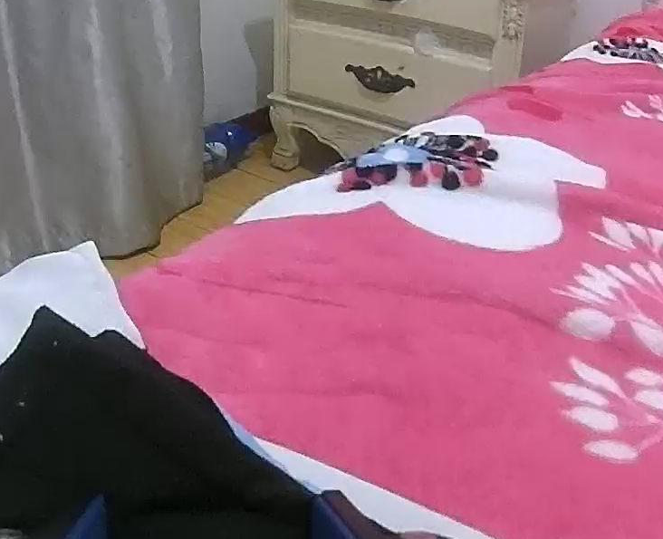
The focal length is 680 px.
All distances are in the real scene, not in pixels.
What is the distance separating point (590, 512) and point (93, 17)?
1.094 meters

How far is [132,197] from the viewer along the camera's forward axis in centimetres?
120.5

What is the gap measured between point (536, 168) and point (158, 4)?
0.981 m

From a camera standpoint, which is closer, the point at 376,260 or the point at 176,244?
the point at 376,260

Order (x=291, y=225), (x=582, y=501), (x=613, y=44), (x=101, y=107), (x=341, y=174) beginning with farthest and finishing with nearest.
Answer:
(x=101, y=107)
(x=613, y=44)
(x=341, y=174)
(x=291, y=225)
(x=582, y=501)

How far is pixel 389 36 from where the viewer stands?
125.4 cm

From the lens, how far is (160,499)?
134mm

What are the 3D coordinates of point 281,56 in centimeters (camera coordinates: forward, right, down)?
(141.5, -9.6, -46.0)

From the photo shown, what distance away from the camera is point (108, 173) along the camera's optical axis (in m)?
1.166

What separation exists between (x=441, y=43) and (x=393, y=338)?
1059 millimetres

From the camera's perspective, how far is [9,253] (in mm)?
1091

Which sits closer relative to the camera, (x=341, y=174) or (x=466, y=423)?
(x=466, y=423)

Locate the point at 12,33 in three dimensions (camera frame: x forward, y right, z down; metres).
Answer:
(0.989, -0.508, -0.406)

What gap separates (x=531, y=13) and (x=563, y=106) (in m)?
0.688

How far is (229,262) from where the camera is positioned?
11.49 inches

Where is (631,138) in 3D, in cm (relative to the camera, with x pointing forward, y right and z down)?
(48.8, 23.7, -10.6)

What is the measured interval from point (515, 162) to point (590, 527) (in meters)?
0.269

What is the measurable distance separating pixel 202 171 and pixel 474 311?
45.59 inches

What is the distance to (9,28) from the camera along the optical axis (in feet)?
3.198

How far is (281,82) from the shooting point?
1.452 m

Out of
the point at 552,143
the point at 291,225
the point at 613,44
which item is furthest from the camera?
the point at 613,44

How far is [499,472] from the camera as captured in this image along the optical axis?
20.3 cm

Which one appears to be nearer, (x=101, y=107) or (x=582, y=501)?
(x=582, y=501)
